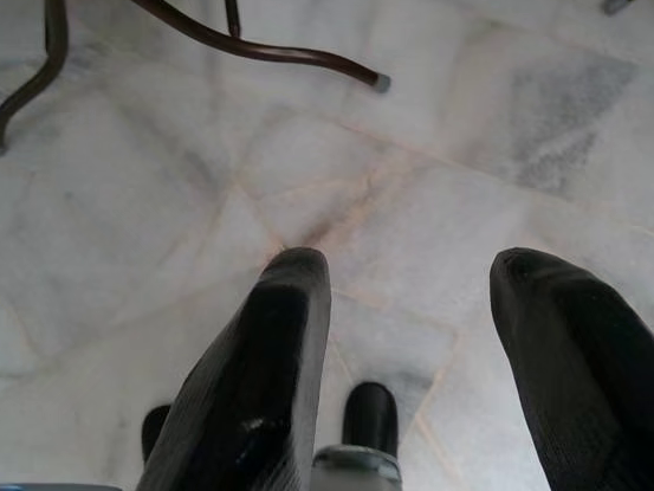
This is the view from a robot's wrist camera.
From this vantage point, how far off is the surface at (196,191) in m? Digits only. 0.743
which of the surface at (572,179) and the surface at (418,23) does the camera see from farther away surface at (418,23)
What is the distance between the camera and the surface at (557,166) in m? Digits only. 0.688
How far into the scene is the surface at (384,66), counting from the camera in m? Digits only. 0.768
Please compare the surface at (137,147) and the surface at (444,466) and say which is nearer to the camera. surface at (444,466)
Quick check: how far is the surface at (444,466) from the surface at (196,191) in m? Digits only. 0.528
